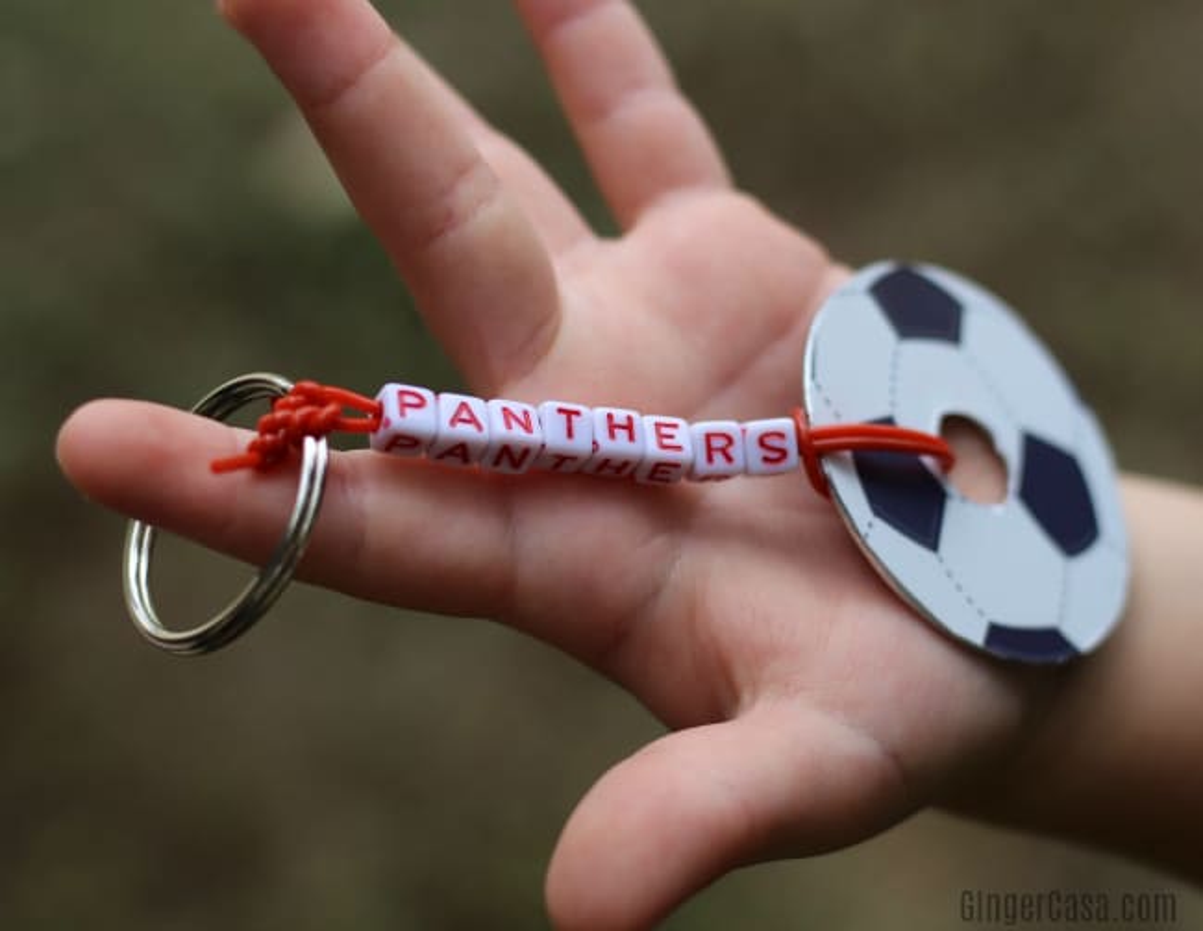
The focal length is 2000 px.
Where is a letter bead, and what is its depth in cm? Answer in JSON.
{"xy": [511, 437], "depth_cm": 21.7}
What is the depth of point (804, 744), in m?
0.21
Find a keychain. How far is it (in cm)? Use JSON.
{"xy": [835, 441], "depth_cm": 23.5}
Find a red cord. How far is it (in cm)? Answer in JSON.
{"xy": [332, 404], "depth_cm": 21.2}
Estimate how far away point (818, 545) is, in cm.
23.9
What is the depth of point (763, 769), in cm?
20.7
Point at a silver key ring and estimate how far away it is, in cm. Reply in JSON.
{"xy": [274, 565], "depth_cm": 20.5}
